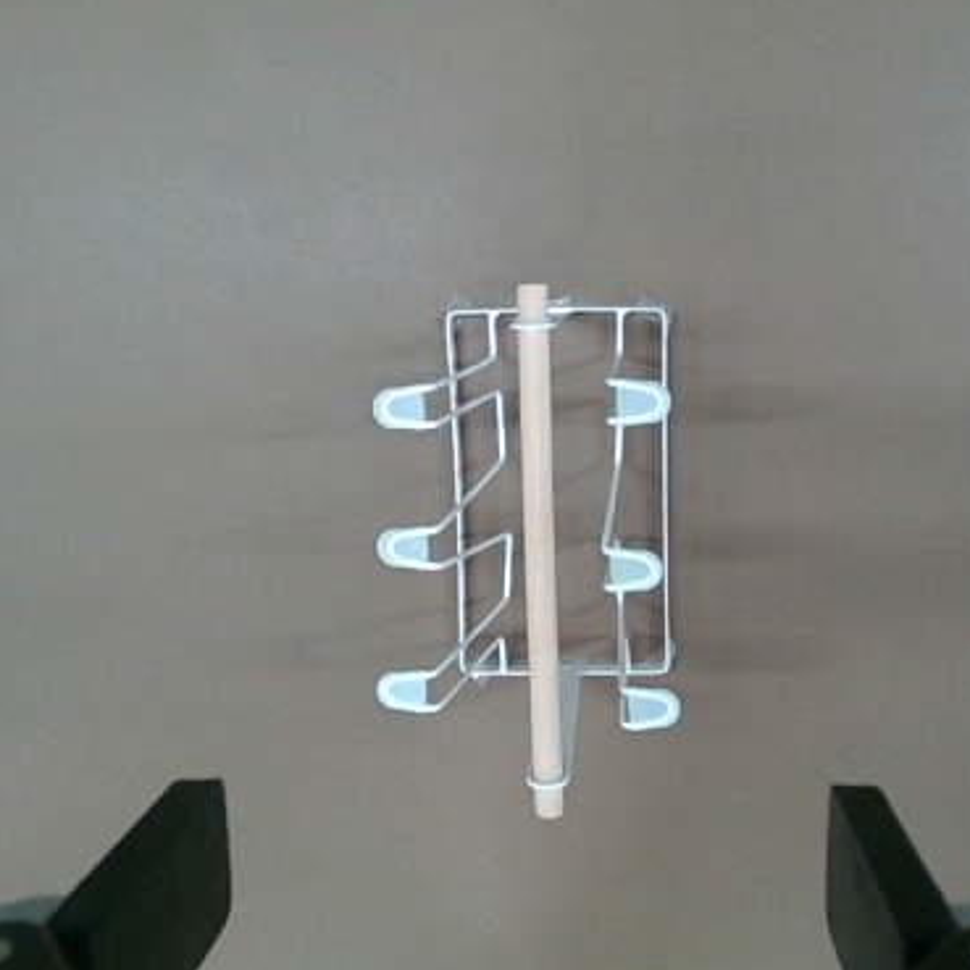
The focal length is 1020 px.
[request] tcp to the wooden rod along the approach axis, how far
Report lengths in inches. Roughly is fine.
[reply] 11
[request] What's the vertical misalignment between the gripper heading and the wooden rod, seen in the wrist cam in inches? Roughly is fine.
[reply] up 4
